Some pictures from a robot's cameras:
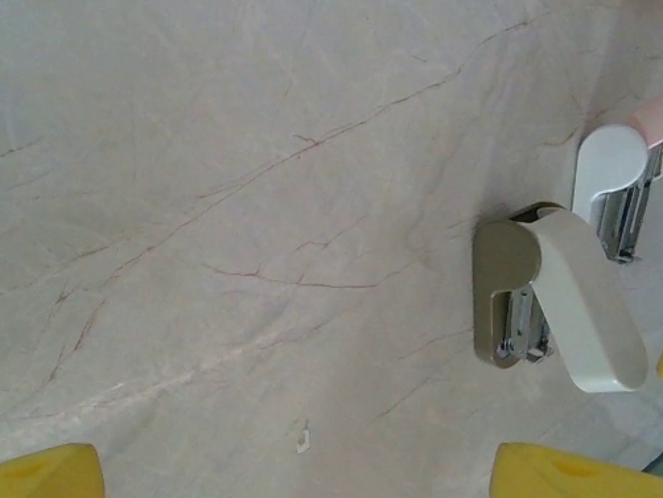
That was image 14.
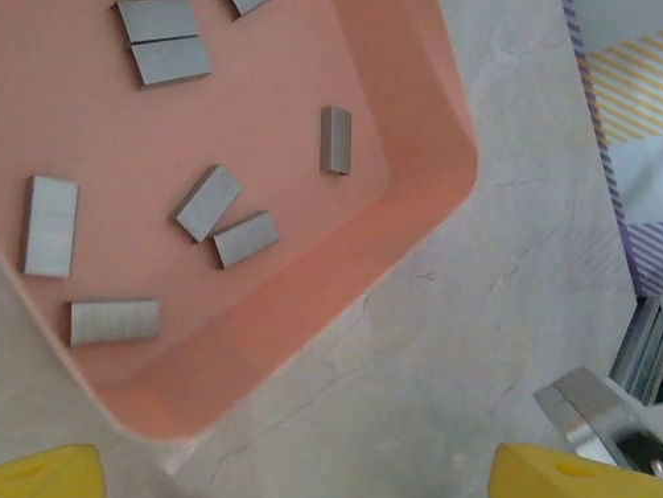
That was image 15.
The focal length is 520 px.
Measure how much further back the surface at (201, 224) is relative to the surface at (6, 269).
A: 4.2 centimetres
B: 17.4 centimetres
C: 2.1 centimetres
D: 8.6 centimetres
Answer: A
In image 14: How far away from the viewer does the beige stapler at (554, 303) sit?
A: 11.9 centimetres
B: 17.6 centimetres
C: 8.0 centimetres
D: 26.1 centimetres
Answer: B
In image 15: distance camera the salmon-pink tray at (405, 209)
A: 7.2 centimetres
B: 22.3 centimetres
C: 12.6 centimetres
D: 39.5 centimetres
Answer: B
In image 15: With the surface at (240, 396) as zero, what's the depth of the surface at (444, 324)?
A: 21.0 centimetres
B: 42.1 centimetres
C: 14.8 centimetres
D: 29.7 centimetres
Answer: C
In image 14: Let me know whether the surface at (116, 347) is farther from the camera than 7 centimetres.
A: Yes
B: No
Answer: A
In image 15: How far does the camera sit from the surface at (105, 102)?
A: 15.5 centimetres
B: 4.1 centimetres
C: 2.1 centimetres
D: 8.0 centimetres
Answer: A
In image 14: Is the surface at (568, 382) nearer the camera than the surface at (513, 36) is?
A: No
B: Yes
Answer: A
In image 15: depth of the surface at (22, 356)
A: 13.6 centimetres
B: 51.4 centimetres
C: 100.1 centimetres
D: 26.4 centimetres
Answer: A
